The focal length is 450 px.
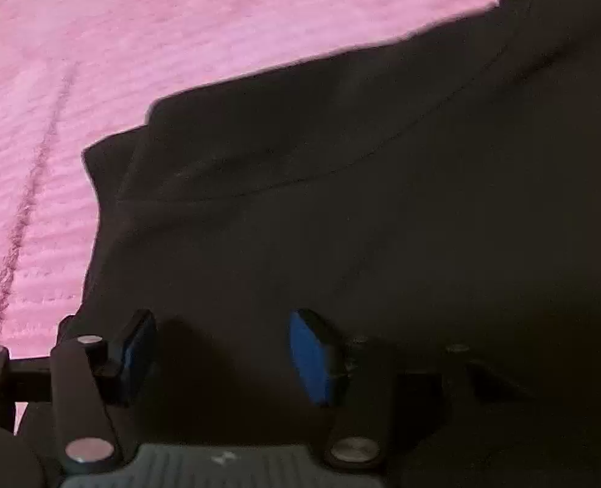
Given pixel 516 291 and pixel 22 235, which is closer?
pixel 516 291

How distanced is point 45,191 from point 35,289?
7.8 centimetres

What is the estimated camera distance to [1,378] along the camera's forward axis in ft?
0.26

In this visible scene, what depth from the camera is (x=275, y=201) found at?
177 mm

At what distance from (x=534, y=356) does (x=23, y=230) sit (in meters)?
0.29

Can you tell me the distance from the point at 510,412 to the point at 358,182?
0.11 metres

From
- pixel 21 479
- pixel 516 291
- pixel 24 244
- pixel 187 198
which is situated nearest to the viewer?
pixel 21 479

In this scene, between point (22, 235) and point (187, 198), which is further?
point (22, 235)

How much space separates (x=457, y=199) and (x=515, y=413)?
0.10 metres

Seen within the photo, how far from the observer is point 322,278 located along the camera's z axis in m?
0.16

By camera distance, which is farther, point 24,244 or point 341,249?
point 24,244

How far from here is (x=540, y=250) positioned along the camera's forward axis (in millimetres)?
136

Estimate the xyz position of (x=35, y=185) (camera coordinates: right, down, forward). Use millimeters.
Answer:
(-188, -42, 283)

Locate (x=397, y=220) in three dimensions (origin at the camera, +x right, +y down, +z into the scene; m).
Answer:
(0.035, -0.008, 0.160)

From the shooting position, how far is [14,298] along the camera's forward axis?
0.779 feet

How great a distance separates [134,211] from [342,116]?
0.321ft

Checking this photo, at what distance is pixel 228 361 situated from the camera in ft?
0.52

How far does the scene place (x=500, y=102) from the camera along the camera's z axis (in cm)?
16.3

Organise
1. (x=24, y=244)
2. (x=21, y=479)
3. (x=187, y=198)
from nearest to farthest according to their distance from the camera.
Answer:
1. (x=21, y=479)
2. (x=187, y=198)
3. (x=24, y=244)

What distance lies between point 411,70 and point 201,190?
10.4cm

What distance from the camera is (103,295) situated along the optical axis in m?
0.18

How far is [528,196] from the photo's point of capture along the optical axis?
0.475 feet

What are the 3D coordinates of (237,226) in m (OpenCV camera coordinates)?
(-0.025, -0.007, 0.177)
